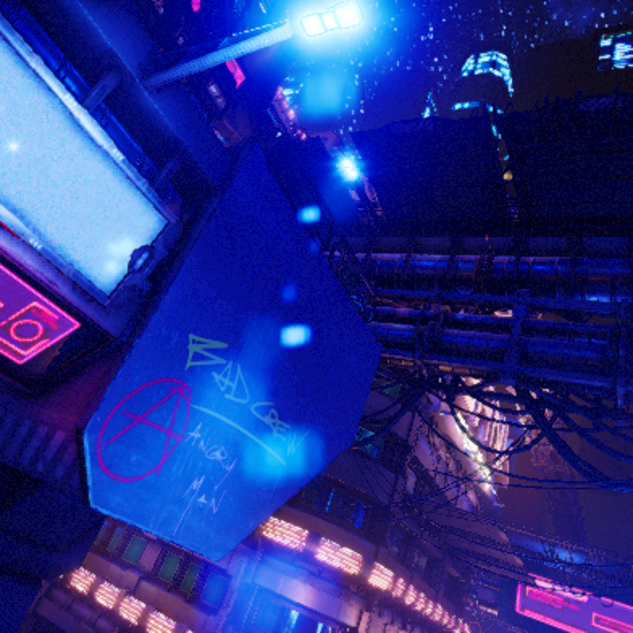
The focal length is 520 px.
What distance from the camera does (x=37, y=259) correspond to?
617cm

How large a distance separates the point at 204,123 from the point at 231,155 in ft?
3.76

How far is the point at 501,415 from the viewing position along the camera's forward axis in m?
35.4

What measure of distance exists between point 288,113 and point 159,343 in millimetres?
65156

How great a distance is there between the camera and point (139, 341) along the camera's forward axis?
7.27m

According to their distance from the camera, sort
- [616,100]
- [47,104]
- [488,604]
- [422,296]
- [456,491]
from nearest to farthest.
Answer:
[47,104] < [616,100] < [422,296] < [456,491] < [488,604]

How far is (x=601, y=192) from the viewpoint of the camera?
14107 millimetres

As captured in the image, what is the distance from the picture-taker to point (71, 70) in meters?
6.52

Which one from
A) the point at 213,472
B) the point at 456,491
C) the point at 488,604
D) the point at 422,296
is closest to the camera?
the point at 213,472

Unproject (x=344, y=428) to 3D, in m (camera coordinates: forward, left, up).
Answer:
(12.82, -0.66, -2.63)

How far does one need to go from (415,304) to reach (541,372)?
5.58 metres

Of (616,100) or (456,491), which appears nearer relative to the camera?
(616,100)

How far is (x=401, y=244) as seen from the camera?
18428 mm

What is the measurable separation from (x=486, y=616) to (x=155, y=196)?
144ft

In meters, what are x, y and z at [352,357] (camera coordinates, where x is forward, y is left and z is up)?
(12.88, -0.87, -0.94)

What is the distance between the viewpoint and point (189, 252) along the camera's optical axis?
25.9ft

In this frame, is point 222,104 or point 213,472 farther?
point 222,104

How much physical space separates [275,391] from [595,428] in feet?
28.9

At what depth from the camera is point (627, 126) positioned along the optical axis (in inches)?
480

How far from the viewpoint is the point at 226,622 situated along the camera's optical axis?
68.4 feet

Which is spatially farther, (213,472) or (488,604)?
(488,604)

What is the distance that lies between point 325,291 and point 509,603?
36.6 m

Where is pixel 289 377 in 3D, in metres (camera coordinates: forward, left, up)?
(10.59, 0.56, -1.16)
